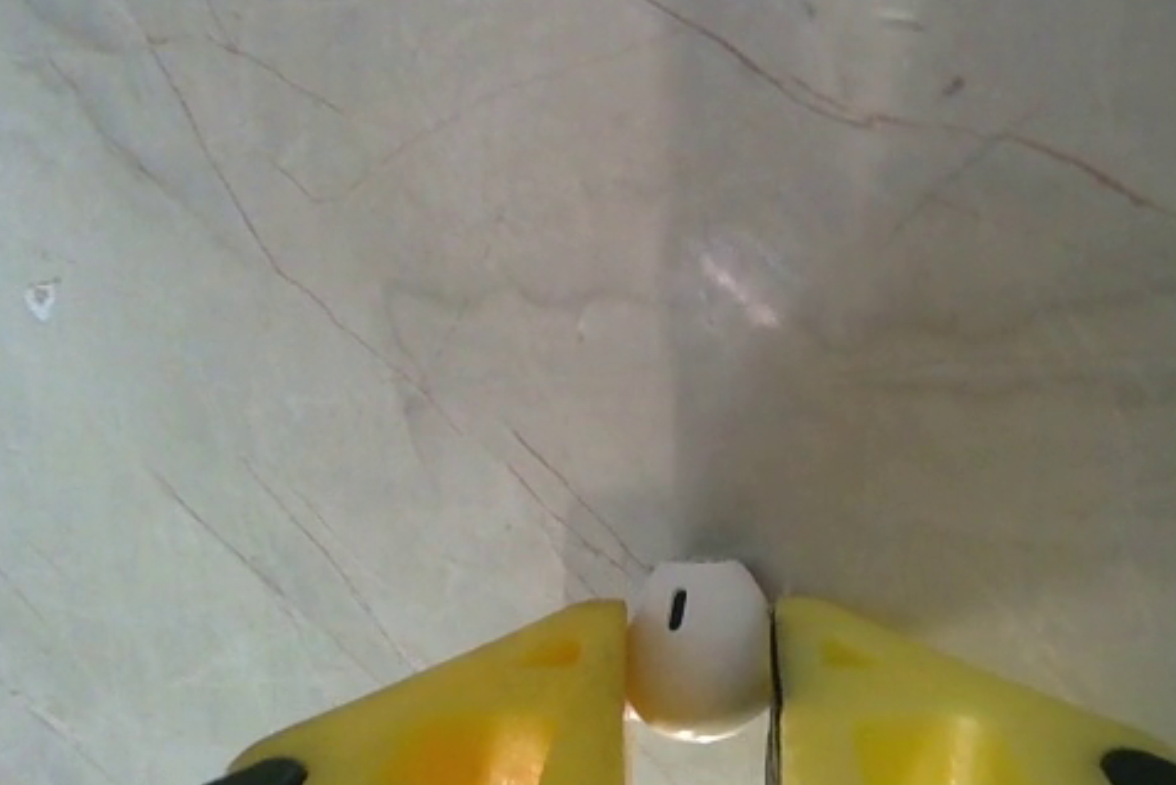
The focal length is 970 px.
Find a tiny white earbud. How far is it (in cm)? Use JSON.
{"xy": [699, 641], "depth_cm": 8.5}
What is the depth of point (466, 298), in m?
0.10
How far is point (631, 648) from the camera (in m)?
0.09
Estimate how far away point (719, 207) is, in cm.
8.4
